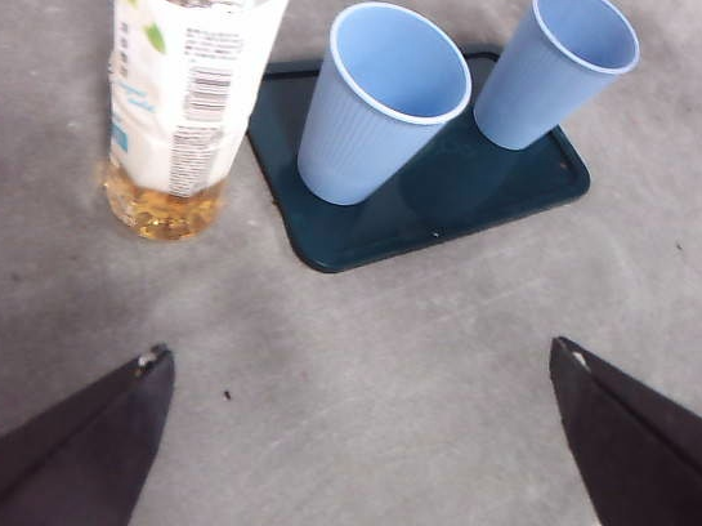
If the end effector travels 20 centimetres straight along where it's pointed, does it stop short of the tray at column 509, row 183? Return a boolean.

true

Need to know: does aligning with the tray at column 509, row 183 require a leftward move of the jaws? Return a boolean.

false

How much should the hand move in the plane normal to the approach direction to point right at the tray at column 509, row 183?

right by 11.1 centimetres, then down by 6.2 centimetres

